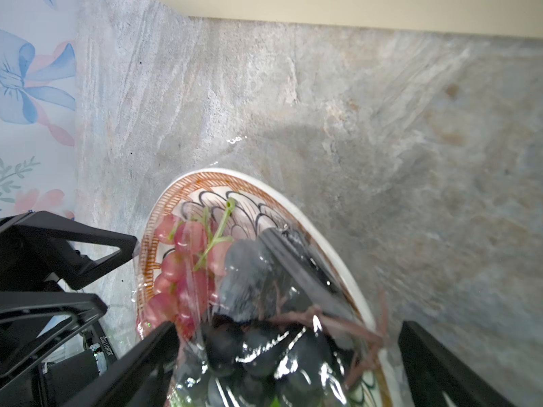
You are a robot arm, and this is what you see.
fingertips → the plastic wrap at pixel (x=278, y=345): 0.8 cm
